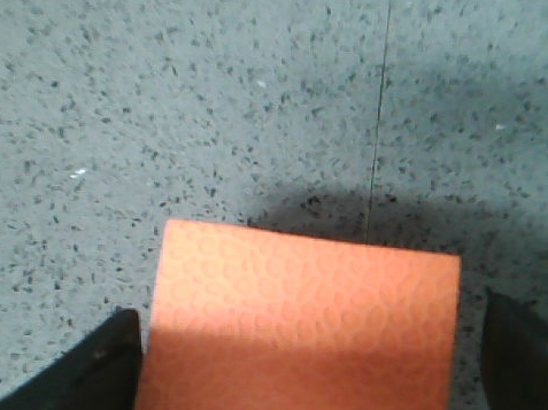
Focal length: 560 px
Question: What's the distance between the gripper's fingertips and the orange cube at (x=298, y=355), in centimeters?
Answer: Approximately 0.8cm.

